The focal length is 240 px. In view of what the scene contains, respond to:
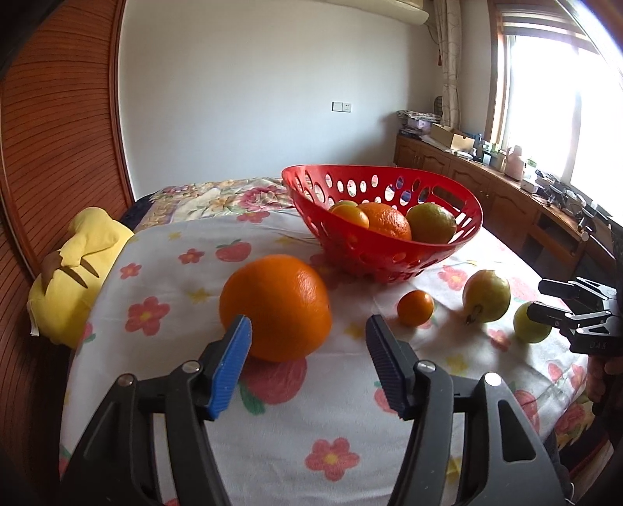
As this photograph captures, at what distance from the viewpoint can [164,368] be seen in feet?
0.53

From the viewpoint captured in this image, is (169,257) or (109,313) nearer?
(109,313)

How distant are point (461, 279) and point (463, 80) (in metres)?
2.20

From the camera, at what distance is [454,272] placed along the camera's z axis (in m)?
0.29

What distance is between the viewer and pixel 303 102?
1673 millimetres

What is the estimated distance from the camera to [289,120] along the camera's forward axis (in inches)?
68.80

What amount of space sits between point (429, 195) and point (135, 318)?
418 millimetres

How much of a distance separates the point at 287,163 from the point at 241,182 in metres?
0.86

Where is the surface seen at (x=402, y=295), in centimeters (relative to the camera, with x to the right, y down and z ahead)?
(10.3, 4.1, 25.3)

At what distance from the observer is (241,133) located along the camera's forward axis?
1.72m

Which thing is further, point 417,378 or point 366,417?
point 366,417

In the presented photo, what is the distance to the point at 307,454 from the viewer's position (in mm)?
121

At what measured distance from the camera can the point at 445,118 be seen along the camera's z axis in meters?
1.56

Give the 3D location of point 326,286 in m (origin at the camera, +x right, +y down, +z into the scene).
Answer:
(0.018, 0.031, 0.261)

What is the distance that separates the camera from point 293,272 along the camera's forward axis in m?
0.16

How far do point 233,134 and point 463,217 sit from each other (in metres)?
1.92

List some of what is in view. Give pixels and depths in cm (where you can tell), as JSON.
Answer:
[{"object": "yellow-green fruit", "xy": [487, 296], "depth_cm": 18.8}, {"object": "flowered bed", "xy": [218, 195], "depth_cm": 111.2}, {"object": "yellow plush toy", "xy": [74, 269]}, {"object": "green fruit", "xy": [532, 325]}, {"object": "big orange", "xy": [277, 308], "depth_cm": 14.6}, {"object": "red perforated basket", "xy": [460, 238]}]

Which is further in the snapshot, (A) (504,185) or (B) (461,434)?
(A) (504,185)
